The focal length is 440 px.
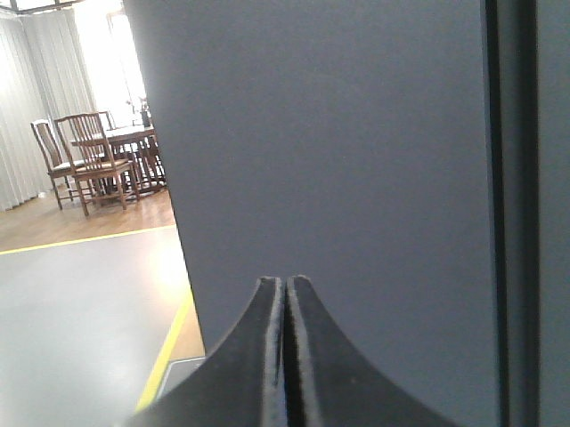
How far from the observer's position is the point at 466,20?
1.447 ft

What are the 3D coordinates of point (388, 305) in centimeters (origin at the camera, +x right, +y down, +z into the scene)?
(13.3, 13.5, 56.0)

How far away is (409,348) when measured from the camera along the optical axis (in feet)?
1.899

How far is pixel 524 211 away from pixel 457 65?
191 millimetres

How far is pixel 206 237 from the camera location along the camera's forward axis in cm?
51.8

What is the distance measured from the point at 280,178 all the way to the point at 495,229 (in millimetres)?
281

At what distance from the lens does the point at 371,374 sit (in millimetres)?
72

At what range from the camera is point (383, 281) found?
0.550m

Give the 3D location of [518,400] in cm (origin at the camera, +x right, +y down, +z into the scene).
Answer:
(32.2, 27.6, 60.6)

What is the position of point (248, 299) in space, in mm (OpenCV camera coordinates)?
(-44, 123, 543)

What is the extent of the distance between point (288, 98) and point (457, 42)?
0.188m

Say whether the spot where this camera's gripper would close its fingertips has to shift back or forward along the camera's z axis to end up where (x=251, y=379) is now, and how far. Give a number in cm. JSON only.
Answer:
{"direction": "back", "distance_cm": 5.1}

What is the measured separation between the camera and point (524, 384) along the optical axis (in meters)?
0.590

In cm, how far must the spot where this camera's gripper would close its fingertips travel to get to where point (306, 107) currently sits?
39.0

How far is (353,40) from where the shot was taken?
467mm

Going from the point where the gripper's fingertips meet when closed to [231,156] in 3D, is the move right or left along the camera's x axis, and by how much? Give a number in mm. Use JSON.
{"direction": "left", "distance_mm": 61}

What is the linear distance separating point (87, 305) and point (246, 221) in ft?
7.115

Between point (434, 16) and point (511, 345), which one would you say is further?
point (511, 345)

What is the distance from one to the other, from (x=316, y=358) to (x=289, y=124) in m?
0.429

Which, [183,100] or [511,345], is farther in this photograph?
[511,345]

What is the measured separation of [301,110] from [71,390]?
5.494ft

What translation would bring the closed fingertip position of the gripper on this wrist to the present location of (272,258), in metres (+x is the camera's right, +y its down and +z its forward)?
(-0.015, 0.041, 0.412)

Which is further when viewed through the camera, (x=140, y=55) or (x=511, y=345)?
(x=511, y=345)

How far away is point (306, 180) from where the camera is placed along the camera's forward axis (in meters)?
0.509

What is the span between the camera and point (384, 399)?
0.064m
